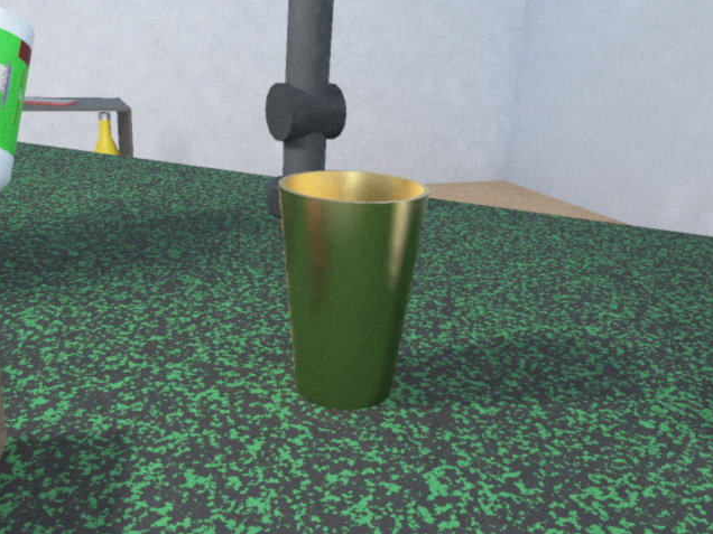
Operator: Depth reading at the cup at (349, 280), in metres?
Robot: 0.343 m.
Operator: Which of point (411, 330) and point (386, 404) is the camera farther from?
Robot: Point (411, 330).
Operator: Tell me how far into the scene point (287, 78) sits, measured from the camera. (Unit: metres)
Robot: 0.699 m.
